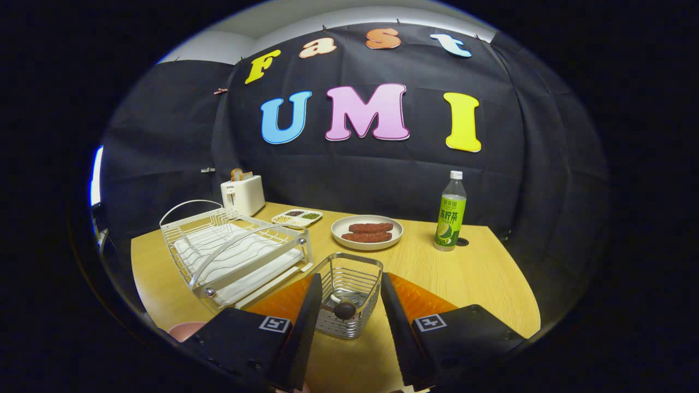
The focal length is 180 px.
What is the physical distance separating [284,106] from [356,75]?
0.377 metres

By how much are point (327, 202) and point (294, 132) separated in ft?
1.285

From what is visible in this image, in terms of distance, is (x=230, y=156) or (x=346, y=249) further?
(x=230, y=156)

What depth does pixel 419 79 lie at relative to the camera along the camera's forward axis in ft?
1.721

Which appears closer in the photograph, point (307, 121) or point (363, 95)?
point (363, 95)

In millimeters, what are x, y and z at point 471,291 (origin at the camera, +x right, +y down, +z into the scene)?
(203, 173, 222)

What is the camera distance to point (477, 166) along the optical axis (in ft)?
1.867

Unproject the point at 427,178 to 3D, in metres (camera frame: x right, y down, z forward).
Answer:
(0.275, -0.107, 0.623)

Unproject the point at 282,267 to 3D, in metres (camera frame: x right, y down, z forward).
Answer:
(-0.139, 0.141, 0.307)

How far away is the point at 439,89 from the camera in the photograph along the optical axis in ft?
1.701

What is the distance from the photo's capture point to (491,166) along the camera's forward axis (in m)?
0.553

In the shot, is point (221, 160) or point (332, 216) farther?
point (221, 160)

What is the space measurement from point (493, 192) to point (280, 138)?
3.208ft

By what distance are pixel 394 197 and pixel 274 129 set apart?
26.01 inches

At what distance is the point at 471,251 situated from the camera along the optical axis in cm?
35.4

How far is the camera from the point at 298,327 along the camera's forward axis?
0.067 metres

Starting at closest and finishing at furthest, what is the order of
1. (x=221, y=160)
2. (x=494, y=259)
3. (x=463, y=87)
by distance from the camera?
(x=494, y=259), (x=463, y=87), (x=221, y=160)

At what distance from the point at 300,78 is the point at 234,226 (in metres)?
0.810

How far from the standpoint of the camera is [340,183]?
0.713 meters

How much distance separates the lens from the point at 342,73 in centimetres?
58.6

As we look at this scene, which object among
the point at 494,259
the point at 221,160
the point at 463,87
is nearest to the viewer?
the point at 494,259

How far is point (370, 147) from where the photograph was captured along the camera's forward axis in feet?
2.121

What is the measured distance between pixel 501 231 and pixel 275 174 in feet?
3.657
